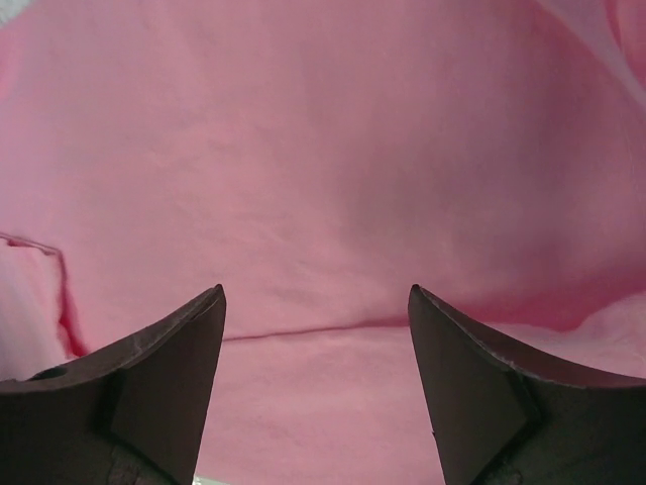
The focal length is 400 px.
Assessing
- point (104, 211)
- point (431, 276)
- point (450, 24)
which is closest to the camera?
point (450, 24)

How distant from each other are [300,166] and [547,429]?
0.160m

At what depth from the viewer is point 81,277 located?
31.6 cm

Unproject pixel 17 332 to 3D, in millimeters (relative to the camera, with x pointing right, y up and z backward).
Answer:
(-309, -91, -397)

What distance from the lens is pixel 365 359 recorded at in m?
0.206

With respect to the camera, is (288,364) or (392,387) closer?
(392,387)

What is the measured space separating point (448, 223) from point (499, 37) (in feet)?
0.240

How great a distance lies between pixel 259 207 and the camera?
0.707ft

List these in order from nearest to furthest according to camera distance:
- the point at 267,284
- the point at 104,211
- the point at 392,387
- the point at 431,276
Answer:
1. the point at 431,276
2. the point at 392,387
3. the point at 267,284
4. the point at 104,211

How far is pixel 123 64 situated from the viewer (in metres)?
0.239

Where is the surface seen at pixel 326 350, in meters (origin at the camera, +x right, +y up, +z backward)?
(0.003, -0.059, -0.217)

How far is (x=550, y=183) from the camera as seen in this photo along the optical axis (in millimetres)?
149

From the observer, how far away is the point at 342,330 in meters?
0.209

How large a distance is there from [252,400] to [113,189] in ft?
0.563

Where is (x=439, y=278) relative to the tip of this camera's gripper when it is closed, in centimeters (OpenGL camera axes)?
(5.5, 0.5, -2.9)

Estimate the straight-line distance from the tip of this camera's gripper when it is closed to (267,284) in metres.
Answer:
0.082

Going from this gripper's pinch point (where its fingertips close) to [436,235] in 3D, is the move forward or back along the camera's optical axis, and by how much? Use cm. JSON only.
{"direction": "forward", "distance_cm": 2.5}

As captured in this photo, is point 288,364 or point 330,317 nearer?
point 330,317

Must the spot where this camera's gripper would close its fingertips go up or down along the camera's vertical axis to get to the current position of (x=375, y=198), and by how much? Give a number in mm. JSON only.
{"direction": "up", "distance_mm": 41}

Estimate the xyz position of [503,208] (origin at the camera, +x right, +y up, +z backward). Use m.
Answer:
(0.073, 0.014, -0.159)

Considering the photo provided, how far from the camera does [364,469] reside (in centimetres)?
22.5

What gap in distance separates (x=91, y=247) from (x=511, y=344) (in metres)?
0.303

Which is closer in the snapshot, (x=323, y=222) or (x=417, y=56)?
(x=417, y=56)

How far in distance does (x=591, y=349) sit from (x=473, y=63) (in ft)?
0.400

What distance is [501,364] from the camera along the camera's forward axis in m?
0.079

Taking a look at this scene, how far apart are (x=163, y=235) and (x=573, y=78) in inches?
9.19

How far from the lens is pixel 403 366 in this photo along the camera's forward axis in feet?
0.646
